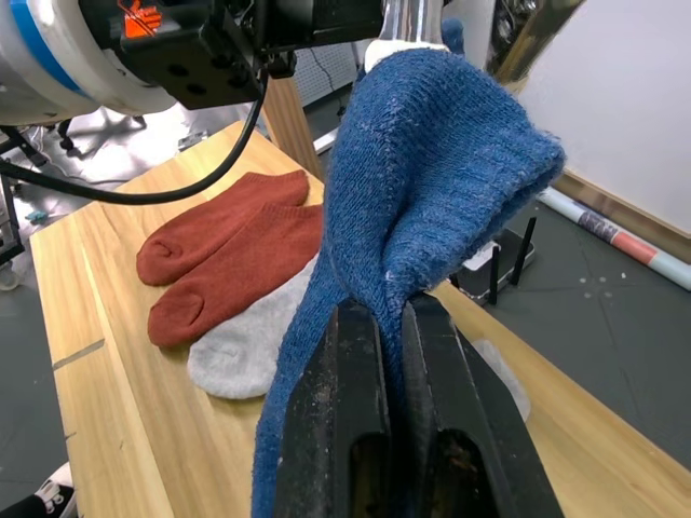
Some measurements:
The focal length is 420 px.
> Would the spot at (435,330) be more than 4.2 centimetres from the camera in this shot? Format: JSON
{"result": true}
> Find the distance between the spot at (380,326) and the light grey sock at (244,351). Report lengths in cm. Format: JSON
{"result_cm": 25.8}
> Is it the case that the spot at (252,366) is closer to the camera than the spot at (512,400)? Format: JSON
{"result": false}
> What's the z-distance of the spot at (431,163) from the camera (cm)? Format: JSON
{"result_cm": 10.1}
> What is the distance between the camera and the light grey sock at (244,351) (cm)? Format: JSON
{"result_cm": 32.2}
> Please report the distance between the lens and the spot at (380,326). Report lengths in cm. Format: JSON
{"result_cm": 8.6}
> Find the depth of the spot at (171,63). Report lengths in cm. Format: JSON
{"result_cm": 13.8}
> In this picture, how far from the camera is the spot at (118,406) (cm)? Format: JSON
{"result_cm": 32.6}
